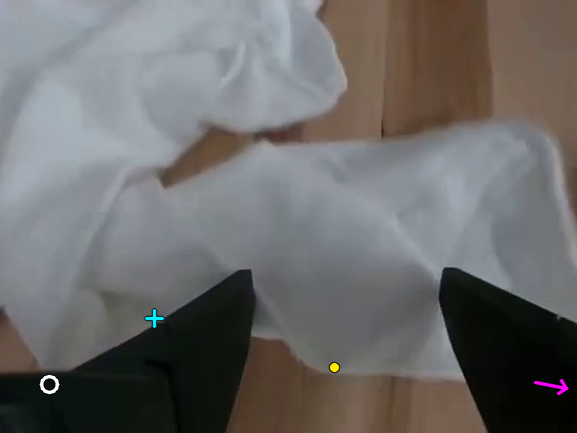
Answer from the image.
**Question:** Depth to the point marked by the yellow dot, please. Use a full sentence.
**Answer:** The point marked by the yellow dot sits 11.1 cm from the camera.

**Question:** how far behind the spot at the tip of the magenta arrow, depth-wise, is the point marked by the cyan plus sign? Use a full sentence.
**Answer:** From the viewpoint, the point marked by the cyan plus sign is farther than the spot at the tip of the magenta arrow by approximately 5.4 cm.

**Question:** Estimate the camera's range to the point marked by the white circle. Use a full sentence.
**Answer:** From the lens, the point marked by the white circle is about 3.6 cm away.

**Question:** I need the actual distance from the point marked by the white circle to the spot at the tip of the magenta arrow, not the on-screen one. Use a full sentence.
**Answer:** The straight-line distance between the point marked by the white circle and the spot at the tip of the magenta arrow is 6.9 cm.

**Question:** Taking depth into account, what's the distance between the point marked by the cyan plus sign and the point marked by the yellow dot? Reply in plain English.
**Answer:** Straight-line distance, the point marked by the cyan plus sign to the point marked by the yellow dot: 5.3 cm.

